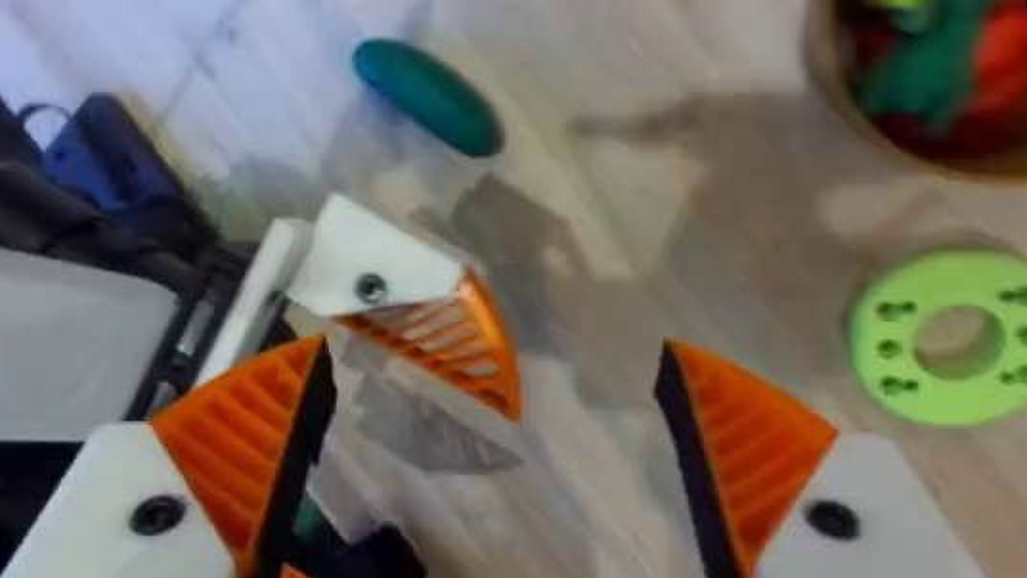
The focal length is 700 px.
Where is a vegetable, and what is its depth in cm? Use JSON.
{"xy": [427, 96], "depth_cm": 35.6}
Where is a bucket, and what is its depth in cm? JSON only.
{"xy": [953, 77], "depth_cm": 24.6}
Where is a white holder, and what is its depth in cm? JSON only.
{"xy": [349, 278], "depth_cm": 23.7}
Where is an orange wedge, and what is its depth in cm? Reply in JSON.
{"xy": [444, 343], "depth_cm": 25.4}
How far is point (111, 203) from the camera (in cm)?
44.9
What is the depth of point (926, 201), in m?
0.339
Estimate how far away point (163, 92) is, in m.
0.432
